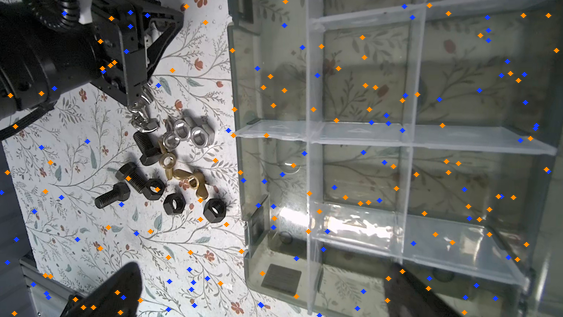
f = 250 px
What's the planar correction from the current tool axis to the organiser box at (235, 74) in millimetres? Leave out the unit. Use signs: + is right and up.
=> (-21, 40)
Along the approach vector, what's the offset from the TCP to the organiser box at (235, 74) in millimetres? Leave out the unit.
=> 135
